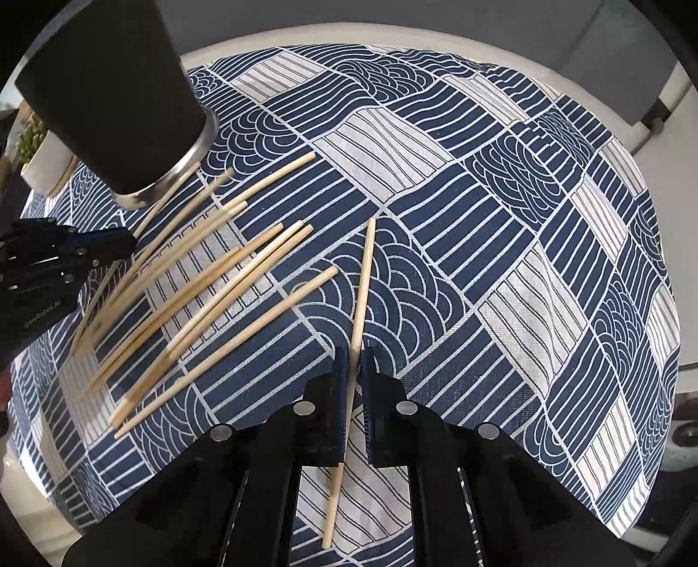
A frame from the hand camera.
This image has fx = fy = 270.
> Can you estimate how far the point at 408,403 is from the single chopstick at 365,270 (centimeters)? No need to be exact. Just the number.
8
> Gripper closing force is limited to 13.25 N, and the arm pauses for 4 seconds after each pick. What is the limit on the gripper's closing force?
13.25 N
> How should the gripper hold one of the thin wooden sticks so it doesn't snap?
Gently, near its middle
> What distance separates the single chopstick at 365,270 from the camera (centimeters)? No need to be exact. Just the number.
14
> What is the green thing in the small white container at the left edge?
A potted plant
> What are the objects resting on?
A navy and white patterned cloth
